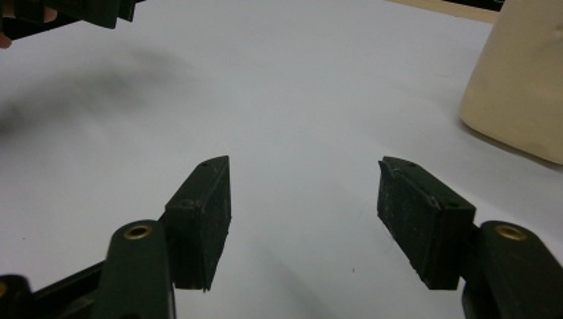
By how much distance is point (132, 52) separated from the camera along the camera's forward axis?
1.134 ft

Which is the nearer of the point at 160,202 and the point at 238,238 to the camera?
the point at 238,238

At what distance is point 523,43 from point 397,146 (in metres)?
0.087

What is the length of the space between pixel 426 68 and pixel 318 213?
19.6cm

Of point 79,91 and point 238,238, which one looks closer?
point 238,238

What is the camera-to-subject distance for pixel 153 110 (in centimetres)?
25.7

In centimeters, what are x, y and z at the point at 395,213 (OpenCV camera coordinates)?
(3.6, 1.7, 9.1)

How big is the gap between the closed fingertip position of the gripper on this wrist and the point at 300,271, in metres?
0.062

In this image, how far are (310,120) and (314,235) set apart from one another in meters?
0.103

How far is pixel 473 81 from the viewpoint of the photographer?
0.189 metres

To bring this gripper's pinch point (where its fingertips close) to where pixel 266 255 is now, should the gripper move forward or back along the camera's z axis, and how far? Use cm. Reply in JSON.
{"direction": "forward", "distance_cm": 4.2}

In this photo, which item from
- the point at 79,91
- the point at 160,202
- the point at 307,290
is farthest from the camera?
the point at 79,91

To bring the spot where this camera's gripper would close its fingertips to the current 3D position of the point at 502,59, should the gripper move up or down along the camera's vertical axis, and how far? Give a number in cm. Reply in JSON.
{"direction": "up", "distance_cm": 6.4}

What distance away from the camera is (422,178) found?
0.272 feet

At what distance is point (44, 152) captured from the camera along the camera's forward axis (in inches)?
9.01

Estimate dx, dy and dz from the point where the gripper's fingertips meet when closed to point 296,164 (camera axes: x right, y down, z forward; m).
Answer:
(0.002, -0.003, 0.087)

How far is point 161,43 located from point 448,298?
1.250ft

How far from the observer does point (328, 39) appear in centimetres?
33.1

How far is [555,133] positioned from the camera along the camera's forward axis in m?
0.164

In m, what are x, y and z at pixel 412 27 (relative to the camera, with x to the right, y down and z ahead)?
(0.155, -0.155, 0.338)

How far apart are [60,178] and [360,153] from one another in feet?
0.709

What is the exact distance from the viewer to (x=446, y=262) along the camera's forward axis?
7.3 cm

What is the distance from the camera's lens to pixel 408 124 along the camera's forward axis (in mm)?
220

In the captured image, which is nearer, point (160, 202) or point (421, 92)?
point (160, 202)

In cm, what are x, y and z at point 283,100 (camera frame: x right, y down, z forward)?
(0.2, -5.1, 25.3)

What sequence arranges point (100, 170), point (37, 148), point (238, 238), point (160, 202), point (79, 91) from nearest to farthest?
point (238, 238) → point (160, 202) → point (100, 170) → point (37, 148) → point (79, 91)

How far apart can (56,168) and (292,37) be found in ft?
0.880
